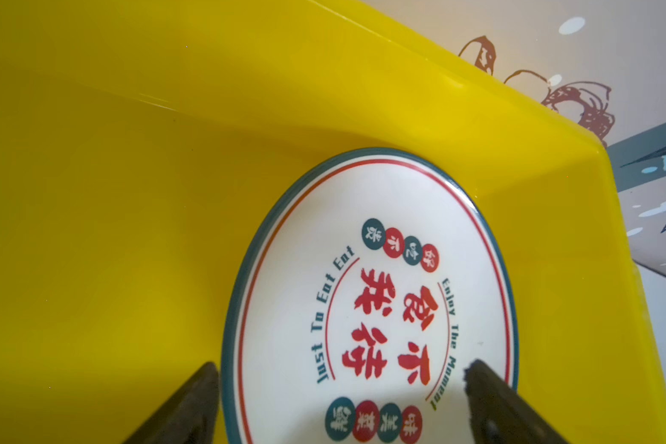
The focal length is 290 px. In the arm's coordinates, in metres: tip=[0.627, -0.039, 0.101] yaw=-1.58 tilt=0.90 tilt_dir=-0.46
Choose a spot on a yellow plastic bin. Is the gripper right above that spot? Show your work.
Yellow plastic bin: at (142, 94)
Where the gripper would land: (288, 357)
Gap right in the image ≈ -0.079 m
Gap up in the image ≈ 0.118 m
Image right, in the arm's axes = (cos(yaw), sin(yaw)) = (cos(-1.58), sin(-1.58)) = (-0.009, -1.000)
Image up, in the arm's axes = (-sin(yaw), cos(yaw)) = (1.000, -0.009)
Move = gap right × image right + gap up × image up = -0.079 × (-0.009, -1.000) + 0.118 × (1.000, -0.009) = (0.119, 0.078) m
New position = tip + move = (0.627, -0.039) + (0.119, 0.078) = (0.746, 0.039) m
Distance to move = √(0.119² + 0.078²) = 0.142 m
Lined up (within 0.02 m)? 0.142 ≥ 0.02, so no
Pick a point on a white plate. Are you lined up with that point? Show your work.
White plate: at (370, 303)
Where the gripper would land: (288, 357)
Gap right in the image ≈ 0.049 m
Gap up in the image ≈ 0.023 m
Image right, in the arm's axes = (cos(yaw), sin(yaw)) = (cos(-1.58), sin(-1.58)) = (-0.009, -1.000)
Image up, in the arm's axes = (-sin(yaw), cos(yaw)) = (1.000, -0.009)
Move = gap right × image right + gap up × image up = 0.049 × (-0.009, -1.000) + 0.023 × (1.000, -0.009) = (0.023, -0.049) m
New position = tip + move = (0.627, -0.039) + (0.023, -0.049) = (0.650, -0.088) m
Distance to move = √(0.023² + (-0.049)²) = 0.054 m
Lined up (within 0.02 m)? 0.054 ≥ 0.02, so no
